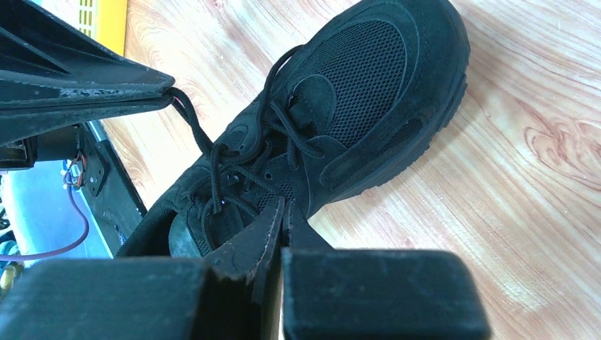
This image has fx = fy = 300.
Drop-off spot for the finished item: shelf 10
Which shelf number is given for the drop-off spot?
Shelf 10.

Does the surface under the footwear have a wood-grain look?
Yes, it does.

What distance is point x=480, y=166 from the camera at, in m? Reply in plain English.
The depth is 0.180 meters.

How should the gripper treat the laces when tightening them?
Grip the laces firmly and pull slowly so they don't slip or snag.

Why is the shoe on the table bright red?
The shoe is actually black, not red.

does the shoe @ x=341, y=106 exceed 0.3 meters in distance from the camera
No.

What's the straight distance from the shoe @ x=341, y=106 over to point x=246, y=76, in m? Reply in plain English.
Roughly 0.154 meters in a straight line.

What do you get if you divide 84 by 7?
Dividing 84 by 7 gives 12.

